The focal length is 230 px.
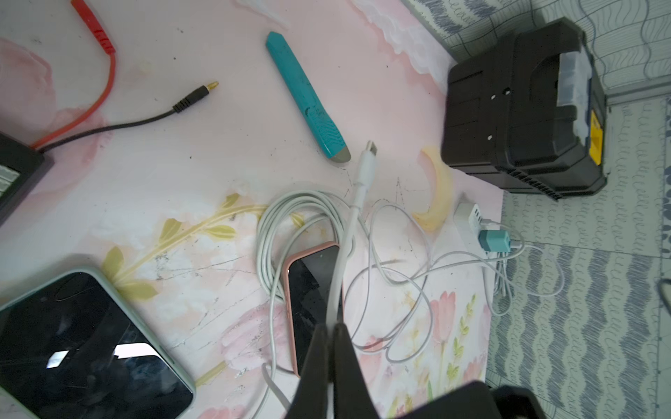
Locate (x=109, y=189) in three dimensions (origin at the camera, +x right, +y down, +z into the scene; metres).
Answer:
(-0.177, -0.011, 0.188)

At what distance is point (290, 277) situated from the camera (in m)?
0.246

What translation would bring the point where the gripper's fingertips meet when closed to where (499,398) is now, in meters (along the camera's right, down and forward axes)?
(0.085, 0.041, 0.023)

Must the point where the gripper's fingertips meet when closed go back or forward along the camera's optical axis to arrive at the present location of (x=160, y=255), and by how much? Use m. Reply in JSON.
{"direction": "forward", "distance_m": 0.113}

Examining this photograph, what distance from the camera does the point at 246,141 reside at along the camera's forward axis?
0.249 m

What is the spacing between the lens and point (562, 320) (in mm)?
571

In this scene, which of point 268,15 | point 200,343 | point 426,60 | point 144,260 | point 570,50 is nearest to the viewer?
point 144,260

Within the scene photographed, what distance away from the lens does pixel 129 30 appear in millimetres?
193

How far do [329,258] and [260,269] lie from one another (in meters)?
0.076

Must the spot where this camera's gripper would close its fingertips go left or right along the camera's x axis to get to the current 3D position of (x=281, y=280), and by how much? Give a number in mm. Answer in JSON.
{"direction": "left", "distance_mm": 56}

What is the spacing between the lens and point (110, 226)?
0.189m

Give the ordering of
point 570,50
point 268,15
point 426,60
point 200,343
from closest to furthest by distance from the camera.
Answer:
1. point 200,343
2. point 268,15
3. point 570,50
4. point 426,60

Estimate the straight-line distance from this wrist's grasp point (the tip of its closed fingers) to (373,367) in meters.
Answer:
0.339

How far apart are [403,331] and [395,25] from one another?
480 mm

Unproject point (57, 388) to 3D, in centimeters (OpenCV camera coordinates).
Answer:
(-19.5, 12.3, 16.7)

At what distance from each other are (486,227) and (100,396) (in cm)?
61.3

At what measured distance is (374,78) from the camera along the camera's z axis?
1.166 ft

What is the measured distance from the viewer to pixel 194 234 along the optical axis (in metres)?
0.223

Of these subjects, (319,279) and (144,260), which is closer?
(144,260)

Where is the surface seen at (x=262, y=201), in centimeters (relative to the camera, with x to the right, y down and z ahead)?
(-7.6, -0.2, 26.0)

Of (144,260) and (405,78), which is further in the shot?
(405,78)

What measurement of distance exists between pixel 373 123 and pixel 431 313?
0.355m

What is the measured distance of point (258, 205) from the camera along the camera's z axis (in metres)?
0.258

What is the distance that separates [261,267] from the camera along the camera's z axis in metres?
0.254

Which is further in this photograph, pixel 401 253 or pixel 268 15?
pixel 401 253

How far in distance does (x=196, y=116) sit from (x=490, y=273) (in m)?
0.716

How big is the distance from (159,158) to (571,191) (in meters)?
0.745
